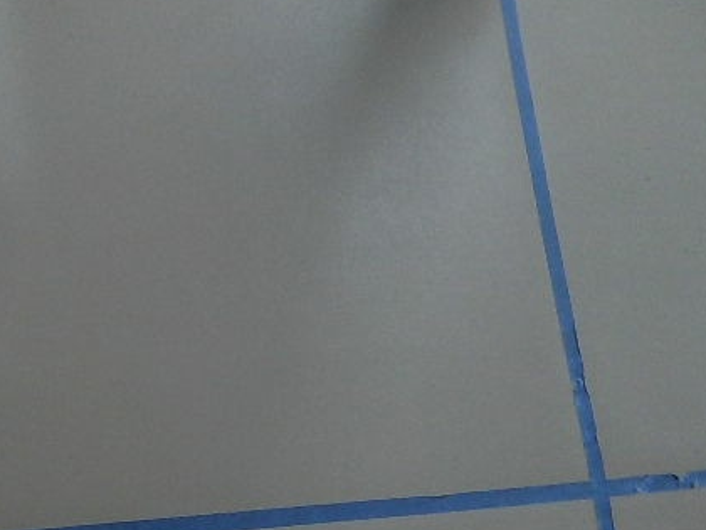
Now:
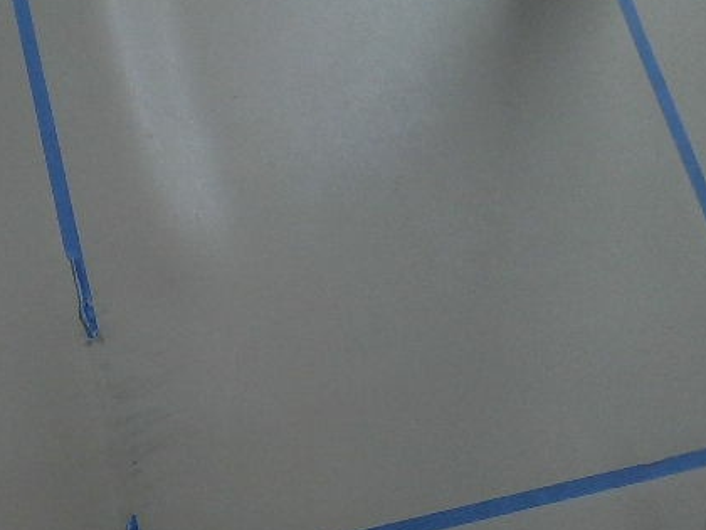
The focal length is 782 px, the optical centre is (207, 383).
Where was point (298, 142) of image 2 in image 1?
[129, 95]
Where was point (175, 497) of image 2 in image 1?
out of view
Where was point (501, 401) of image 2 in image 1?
[292, 406]
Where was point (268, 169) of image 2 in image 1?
[90, 118]
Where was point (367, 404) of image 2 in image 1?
[148, 388]
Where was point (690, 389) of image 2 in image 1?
[492, 424]
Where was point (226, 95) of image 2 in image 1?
[60, 30]
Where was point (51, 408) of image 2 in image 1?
out of view
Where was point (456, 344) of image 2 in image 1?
[256, 339]
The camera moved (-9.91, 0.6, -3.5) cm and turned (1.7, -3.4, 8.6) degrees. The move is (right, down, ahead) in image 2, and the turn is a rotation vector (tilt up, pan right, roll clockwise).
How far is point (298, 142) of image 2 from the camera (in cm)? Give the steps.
Match in image 1: (129, 95)
Lens distortion: small
With the camera's turn undone = (129, 95) rotated by (-1.7, 3.4, -8.6) degrees = (136, 134)
Parallax in x = 136 − 298 = -162 px
Pixels from centre = 136 − 207 = -71 px
Depth = (focal length × move right − pixels from centre × move ahead) / parallax = (782 × (-9.91) − (-71) × (-3.5)) / (-162) = (-7749.62 − 248.5) / (-162) = -7998.12 / (-162) = 49.4 cm
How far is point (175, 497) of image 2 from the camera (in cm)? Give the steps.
Match in image 1: out of view, so can't triangulate
Estimated depth ≈ 44.4 cm
